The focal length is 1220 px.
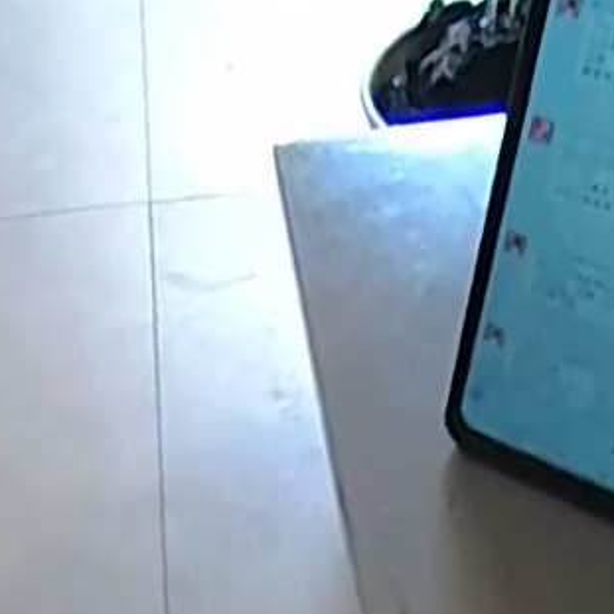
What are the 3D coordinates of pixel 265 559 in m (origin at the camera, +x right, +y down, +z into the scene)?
(-0.037, 0.223, 1.065)

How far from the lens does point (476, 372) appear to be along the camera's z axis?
37.9cm

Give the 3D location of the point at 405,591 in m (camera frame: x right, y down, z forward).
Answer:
(0.029, 0.084, 0.355)

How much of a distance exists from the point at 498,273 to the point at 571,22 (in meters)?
0.074

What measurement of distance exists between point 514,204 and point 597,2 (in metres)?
0.060

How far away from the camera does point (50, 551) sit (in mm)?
1096

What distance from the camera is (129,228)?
1486 mm

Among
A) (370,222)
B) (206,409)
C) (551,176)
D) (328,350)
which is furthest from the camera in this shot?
(206,409)

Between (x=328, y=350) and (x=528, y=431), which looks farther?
(x=328, y=350)

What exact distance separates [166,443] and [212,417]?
5.4 centimetres

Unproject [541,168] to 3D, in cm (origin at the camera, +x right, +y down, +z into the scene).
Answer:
(6.6, -3.8, 34.7)

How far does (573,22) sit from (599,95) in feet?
0.066

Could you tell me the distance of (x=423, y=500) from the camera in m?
0.384

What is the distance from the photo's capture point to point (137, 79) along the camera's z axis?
5.883ft

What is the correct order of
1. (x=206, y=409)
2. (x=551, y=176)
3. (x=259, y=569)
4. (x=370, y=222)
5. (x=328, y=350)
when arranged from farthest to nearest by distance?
(x=206, y=409) > (x=259, y=569) > (x=370, y=222) > (x=328, y=350) > (x=551, y=176)

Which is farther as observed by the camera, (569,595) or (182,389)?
(182,389)

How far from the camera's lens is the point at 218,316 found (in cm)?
138.1

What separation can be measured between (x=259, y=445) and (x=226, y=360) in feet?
0.535

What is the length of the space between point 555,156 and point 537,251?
0.028 meters

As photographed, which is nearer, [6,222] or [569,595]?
[569,595]

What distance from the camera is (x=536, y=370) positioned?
367mm

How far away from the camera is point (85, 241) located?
4.772ft

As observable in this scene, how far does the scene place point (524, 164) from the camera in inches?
13.76
